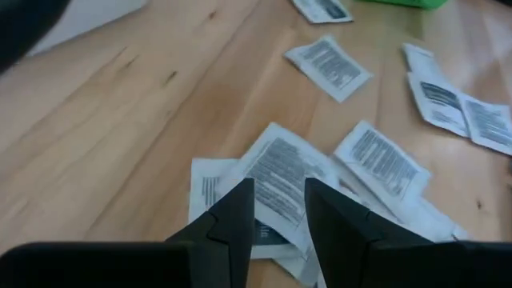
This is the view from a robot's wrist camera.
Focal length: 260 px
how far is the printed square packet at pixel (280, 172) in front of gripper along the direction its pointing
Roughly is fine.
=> 38 mm
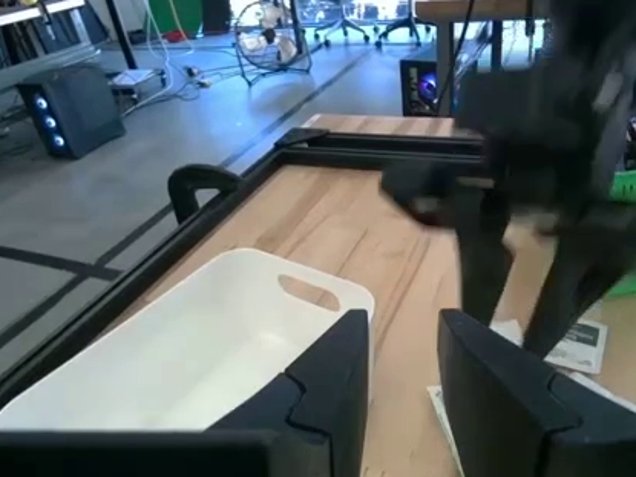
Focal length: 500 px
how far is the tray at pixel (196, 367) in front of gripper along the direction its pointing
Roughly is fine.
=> 228 mm
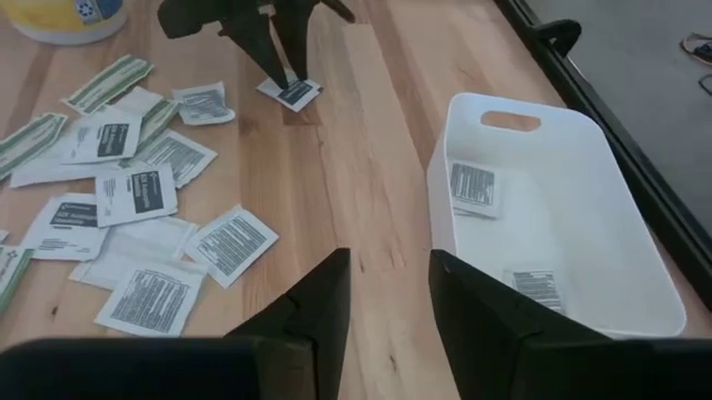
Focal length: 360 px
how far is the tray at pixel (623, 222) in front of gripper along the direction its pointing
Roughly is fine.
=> 155 mm
